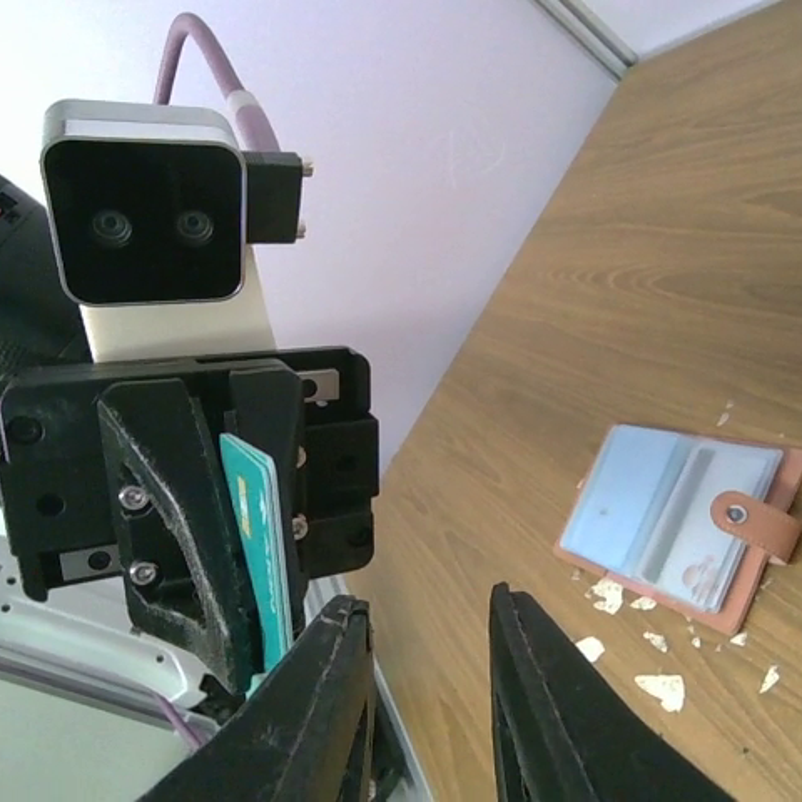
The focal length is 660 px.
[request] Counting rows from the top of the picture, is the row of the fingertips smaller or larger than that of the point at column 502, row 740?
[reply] The row number is smaller for the fingertips.
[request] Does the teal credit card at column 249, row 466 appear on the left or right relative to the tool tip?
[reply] Left, that's it.
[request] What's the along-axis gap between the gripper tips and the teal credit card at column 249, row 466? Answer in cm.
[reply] 2.4cm from the fingertips.
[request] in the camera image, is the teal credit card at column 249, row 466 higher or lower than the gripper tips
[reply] The teal credit card at column 249, row 466 is higher in the camera image.
